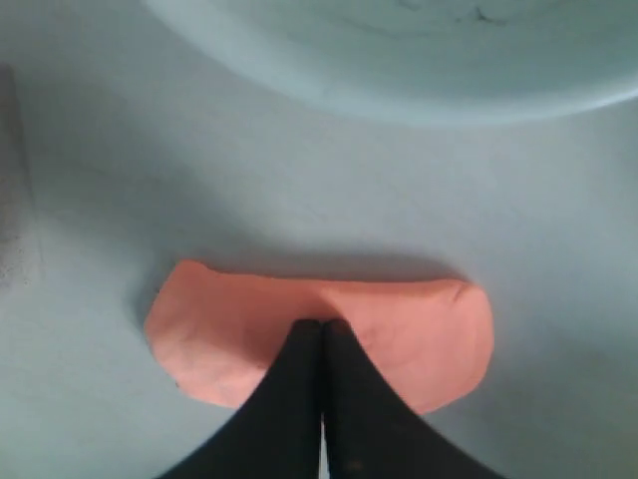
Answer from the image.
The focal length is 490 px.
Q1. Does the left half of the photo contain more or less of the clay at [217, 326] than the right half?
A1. more

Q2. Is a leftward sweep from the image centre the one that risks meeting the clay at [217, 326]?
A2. yes

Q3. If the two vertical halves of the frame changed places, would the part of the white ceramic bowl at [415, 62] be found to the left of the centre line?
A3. yes

